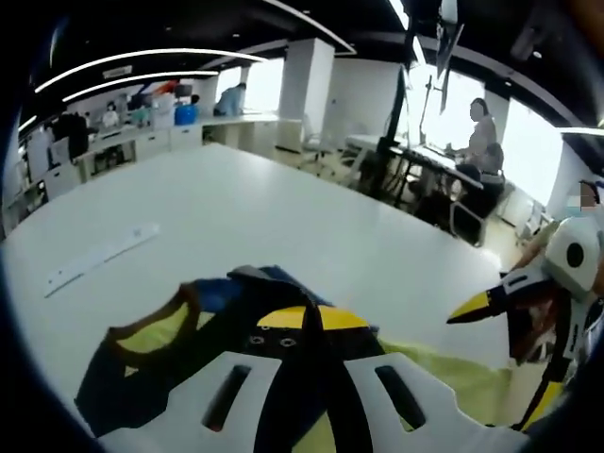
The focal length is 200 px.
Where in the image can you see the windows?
[533, 151]

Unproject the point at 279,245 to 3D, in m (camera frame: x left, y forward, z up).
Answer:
(0.044, 0.289, -0.035)

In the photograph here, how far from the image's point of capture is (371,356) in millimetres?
60

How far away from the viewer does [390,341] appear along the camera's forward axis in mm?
175

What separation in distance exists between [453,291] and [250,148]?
286.0 centimetres

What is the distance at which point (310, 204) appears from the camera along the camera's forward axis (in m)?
0.415

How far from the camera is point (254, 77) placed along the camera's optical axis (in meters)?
4.161

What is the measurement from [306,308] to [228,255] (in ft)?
0.591

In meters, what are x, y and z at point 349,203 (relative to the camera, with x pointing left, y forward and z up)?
(-0.090, 0.446, 0.043)

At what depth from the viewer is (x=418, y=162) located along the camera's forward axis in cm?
49.9

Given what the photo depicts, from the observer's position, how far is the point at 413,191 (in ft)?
6.199

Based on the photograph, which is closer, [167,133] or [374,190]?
[374,190]

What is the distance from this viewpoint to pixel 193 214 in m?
0.322

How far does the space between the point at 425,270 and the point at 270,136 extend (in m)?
2.908

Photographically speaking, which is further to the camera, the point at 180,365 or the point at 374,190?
the point at 374,190

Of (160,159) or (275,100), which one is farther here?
(275,100)

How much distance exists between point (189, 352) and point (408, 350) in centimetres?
21.5

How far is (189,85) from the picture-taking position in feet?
10.764
